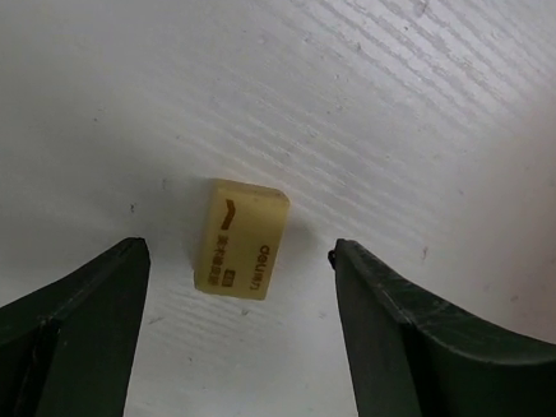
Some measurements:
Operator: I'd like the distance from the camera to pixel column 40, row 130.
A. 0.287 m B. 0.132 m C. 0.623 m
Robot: B.
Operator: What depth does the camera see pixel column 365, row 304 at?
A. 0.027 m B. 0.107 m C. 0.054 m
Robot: B.
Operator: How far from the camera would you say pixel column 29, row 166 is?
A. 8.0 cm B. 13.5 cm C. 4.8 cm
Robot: B.
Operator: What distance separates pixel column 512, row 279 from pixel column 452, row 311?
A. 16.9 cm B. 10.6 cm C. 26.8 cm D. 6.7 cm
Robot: B.
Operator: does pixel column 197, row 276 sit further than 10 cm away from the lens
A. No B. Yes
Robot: B.
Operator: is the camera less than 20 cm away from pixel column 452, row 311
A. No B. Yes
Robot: B.
